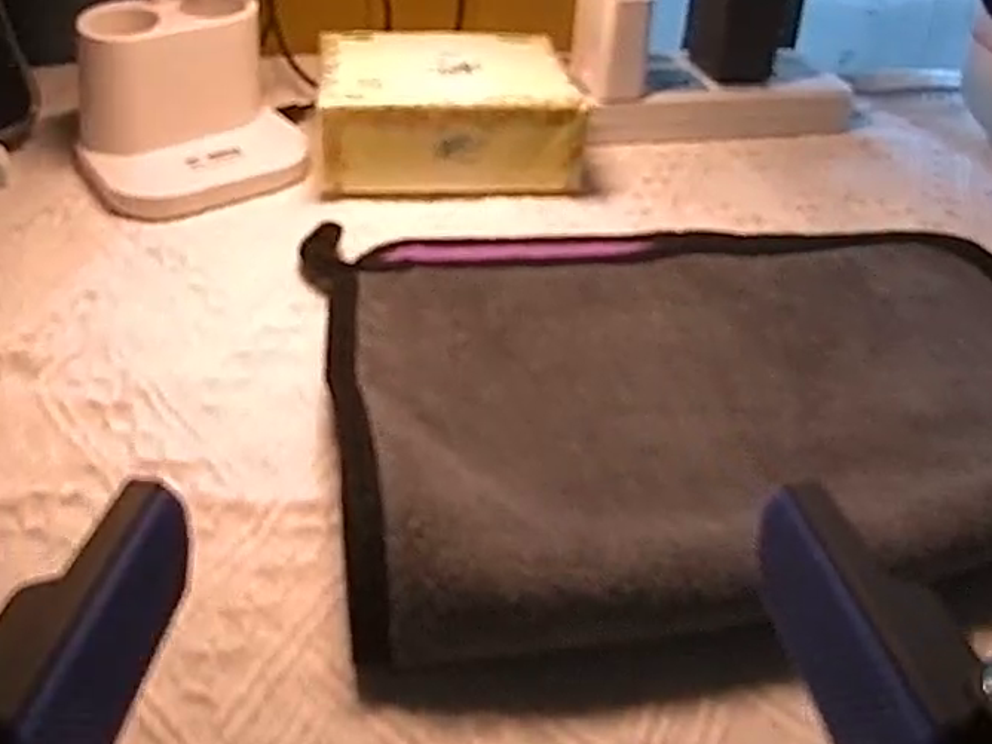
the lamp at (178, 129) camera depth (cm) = 41.5
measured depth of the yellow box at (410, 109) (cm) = 38.8
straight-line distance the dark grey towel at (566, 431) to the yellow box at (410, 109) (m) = 0.170
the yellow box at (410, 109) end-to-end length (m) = 0.119
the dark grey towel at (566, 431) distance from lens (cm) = 28.0
